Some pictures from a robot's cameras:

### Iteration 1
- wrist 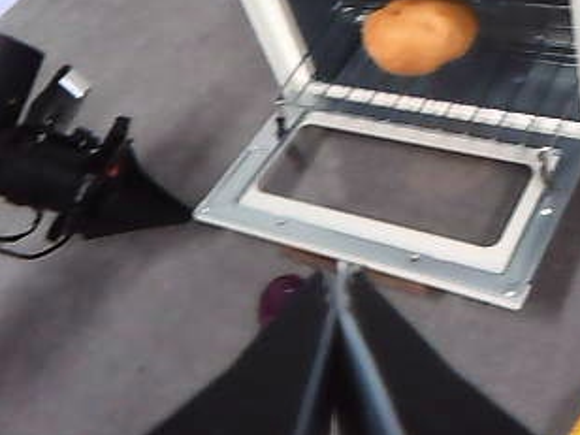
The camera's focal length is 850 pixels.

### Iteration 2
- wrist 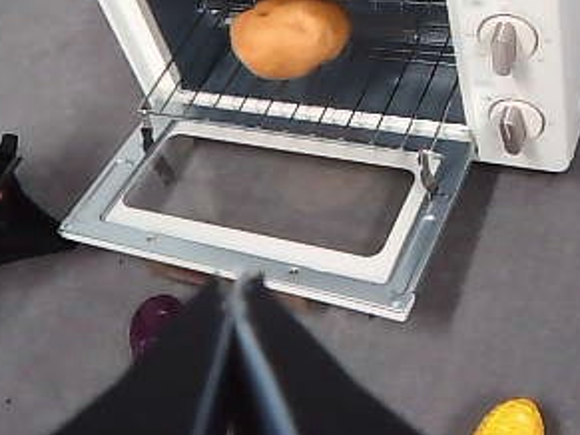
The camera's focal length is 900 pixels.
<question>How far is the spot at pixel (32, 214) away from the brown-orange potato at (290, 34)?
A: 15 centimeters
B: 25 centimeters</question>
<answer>B</answer>
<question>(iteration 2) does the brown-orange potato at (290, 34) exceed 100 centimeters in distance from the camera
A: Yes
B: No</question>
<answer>B</answer>
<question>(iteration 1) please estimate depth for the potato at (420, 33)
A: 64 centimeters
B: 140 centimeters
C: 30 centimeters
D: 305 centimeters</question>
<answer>A</answer>
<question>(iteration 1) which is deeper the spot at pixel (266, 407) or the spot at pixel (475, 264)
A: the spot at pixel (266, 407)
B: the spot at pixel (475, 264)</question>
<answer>B</answer>
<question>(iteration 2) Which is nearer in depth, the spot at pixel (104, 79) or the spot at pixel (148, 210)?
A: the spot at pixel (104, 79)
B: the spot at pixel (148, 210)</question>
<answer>B</answer>
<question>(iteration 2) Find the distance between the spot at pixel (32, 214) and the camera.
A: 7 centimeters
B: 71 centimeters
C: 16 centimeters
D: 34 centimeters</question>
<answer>B</answer>
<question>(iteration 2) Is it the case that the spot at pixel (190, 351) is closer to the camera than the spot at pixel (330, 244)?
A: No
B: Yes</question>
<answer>B</answer>
